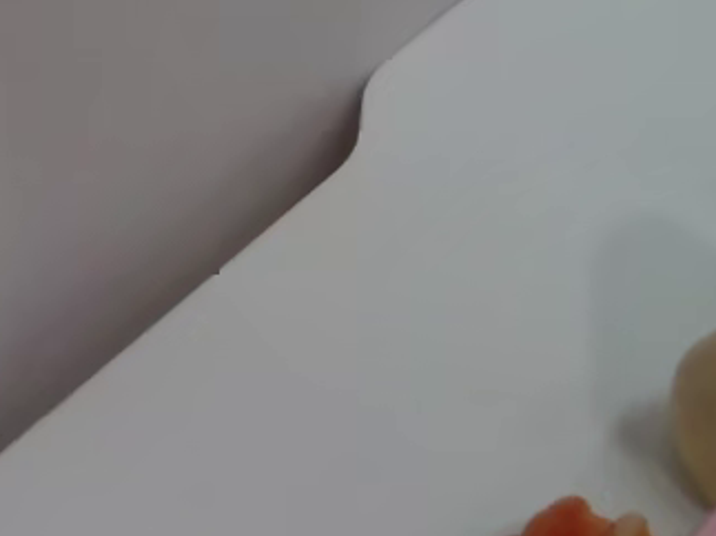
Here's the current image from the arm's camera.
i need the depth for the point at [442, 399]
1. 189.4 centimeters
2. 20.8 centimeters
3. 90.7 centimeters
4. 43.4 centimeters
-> 4
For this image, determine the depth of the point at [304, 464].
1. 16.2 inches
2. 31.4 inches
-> 1
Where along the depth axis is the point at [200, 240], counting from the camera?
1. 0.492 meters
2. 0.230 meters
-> 1
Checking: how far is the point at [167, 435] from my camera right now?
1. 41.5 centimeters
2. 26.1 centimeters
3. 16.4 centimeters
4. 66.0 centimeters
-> 1
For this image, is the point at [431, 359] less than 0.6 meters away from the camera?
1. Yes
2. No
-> 1
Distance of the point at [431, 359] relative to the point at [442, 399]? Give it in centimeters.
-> 1.6 centimeters
